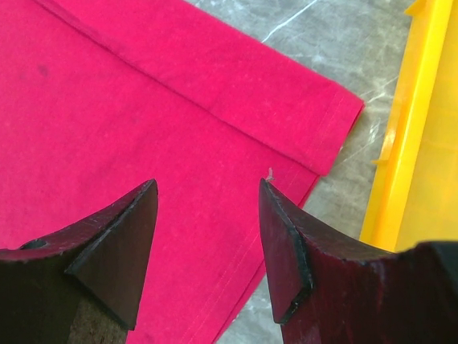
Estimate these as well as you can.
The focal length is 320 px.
- Would lifting the cloth at pixel (100,86) straight up in the picture leave it on the right side of the image?
- No.
- The yellow tray at pixel (419,197) would fall on which page of a book spread, right or left, if the image is printed mirrored?
- Left.
